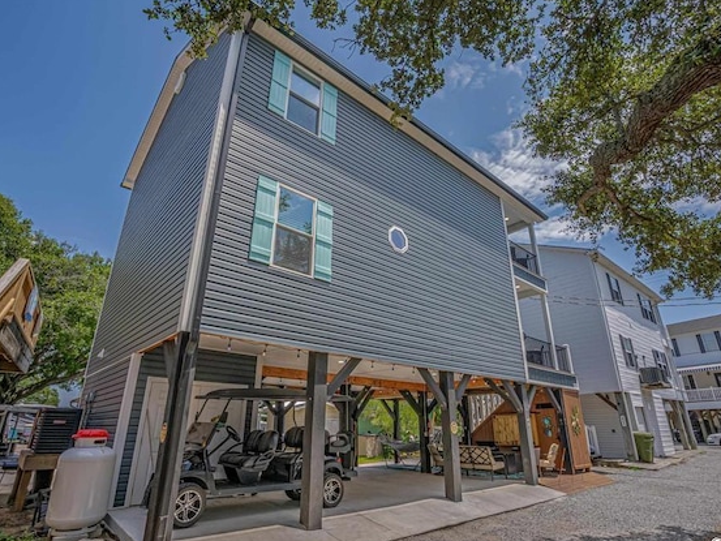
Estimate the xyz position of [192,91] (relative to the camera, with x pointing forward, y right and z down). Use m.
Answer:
(8.23, -3.68, -3.90)

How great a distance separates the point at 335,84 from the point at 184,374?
6.75 m

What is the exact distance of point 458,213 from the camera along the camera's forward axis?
10.6m

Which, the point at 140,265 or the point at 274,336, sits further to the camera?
the point at 140,265

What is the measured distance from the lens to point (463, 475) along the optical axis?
11.8 m

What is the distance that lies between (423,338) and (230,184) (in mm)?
4885

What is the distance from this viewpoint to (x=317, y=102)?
315 inches

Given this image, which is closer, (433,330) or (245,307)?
(245,307)

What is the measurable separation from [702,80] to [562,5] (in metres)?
2.64

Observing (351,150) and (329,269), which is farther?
(351,150)

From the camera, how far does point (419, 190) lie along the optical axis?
9.55 m

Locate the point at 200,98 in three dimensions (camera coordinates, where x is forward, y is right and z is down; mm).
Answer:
(7571, -3225, -3453)

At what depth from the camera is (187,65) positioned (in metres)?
8.76

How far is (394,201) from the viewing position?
8.75 metres

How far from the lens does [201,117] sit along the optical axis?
710 centimetres

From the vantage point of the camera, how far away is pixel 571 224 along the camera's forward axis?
34.5 feet

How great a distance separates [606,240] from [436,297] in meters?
5.42

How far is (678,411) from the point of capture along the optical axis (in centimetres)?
2235

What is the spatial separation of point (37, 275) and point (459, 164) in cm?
1965

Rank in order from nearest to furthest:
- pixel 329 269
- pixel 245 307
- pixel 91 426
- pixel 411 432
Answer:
pixel 245 307 → pixel 329 269 → pixel 91 426 → pixel 411 432

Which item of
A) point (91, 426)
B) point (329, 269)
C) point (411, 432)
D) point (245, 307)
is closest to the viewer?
point (245, 307)

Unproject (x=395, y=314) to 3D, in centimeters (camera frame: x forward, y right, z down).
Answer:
(776, 70, 90)

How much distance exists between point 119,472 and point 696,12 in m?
11.9
